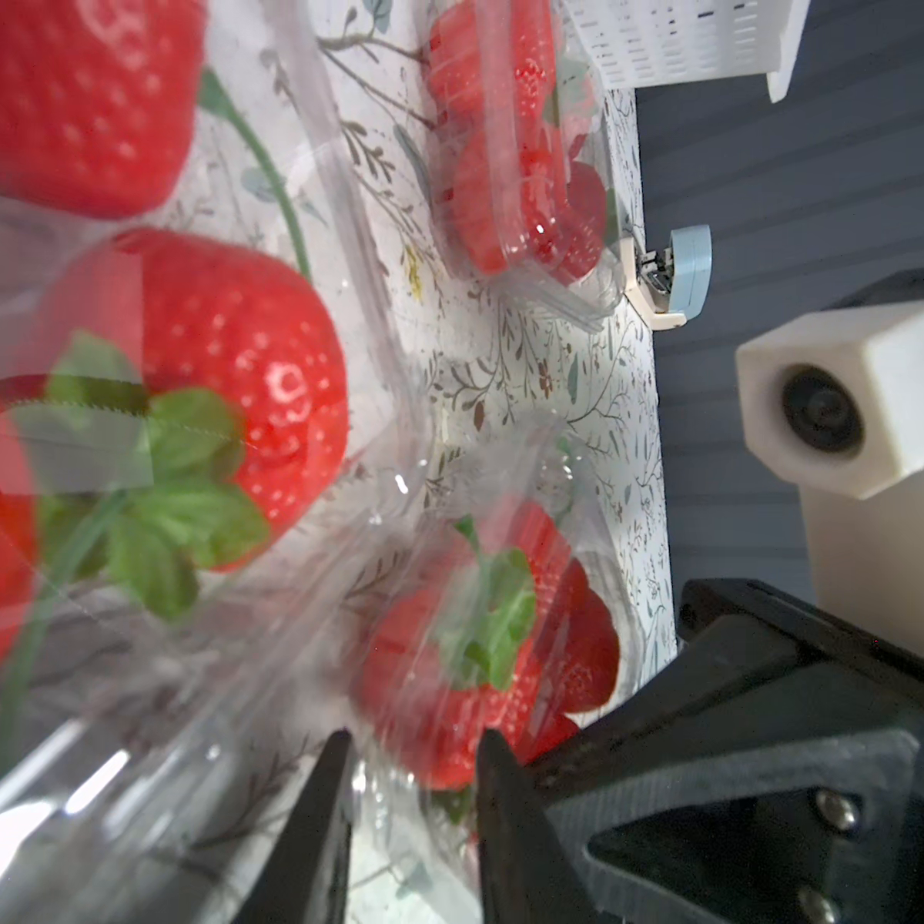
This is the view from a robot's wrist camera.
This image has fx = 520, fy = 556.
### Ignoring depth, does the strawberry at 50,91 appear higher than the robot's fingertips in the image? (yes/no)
Yes.

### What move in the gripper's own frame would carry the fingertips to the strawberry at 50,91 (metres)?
Left by 0.033 m, up by 0.095 m and back by 0.006 m.

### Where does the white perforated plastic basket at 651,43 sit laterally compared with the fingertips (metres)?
Right by 0.112 m.

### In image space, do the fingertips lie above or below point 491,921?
Above.

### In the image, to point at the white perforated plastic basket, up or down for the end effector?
Up.

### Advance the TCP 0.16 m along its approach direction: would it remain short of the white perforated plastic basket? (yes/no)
Yes.

